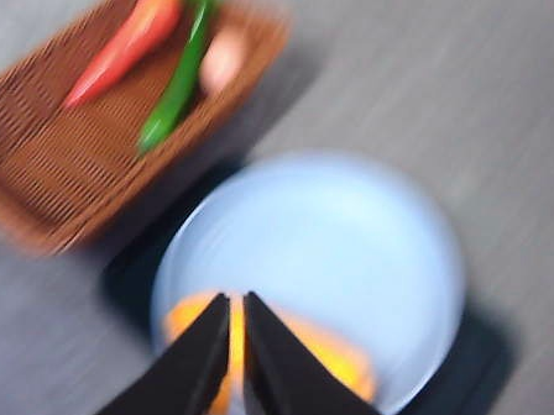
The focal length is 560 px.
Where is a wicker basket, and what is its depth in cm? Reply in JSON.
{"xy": [48, 171], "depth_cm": 48.7}
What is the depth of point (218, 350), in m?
0.093
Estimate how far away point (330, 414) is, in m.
0.074
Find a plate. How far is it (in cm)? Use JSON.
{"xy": [327, 232], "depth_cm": 42.2}
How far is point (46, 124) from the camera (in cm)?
52.6
